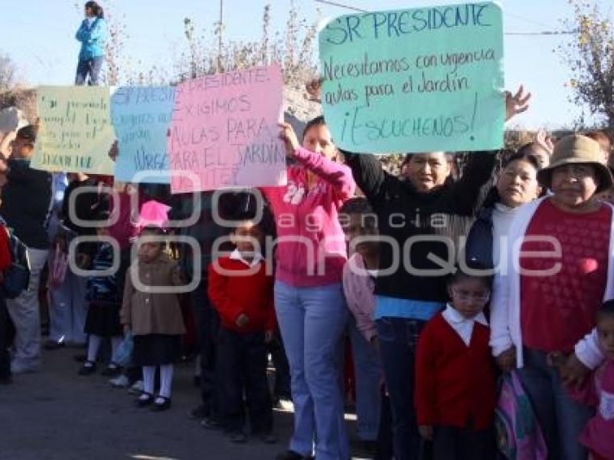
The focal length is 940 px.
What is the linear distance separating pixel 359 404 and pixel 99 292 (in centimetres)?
303

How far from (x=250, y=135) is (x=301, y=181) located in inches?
16.5

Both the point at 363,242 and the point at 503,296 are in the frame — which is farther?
the point at 363,242

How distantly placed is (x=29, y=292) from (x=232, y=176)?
123 inches

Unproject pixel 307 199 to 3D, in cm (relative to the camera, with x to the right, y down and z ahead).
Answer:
(0, -17, 525)

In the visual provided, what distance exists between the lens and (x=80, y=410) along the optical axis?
6.83m

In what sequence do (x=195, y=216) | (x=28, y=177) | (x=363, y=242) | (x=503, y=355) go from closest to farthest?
(x=503, y=355)
(x=363, y=242)
(x=195, y=216)
(x=28, y=177)

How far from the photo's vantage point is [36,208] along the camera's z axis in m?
8.00

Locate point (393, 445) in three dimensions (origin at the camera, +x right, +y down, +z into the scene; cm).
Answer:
(44, 111, 486)

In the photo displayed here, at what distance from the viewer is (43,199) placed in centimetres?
806

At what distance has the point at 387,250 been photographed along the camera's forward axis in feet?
15.1

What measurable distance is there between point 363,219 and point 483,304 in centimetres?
105

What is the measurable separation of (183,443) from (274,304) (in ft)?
3.86

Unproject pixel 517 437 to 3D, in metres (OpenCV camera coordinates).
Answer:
(0.89, 0.88, 3.98)

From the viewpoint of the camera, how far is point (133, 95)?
719 centimetres

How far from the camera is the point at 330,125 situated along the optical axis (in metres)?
4.77

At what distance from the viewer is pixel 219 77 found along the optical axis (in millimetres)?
5843

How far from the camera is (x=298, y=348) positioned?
533 centimetres

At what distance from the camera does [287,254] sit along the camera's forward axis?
5.26 meters

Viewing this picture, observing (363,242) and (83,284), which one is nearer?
(363,242)

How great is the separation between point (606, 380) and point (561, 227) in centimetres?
66

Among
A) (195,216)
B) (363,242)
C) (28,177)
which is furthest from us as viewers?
(28,177)
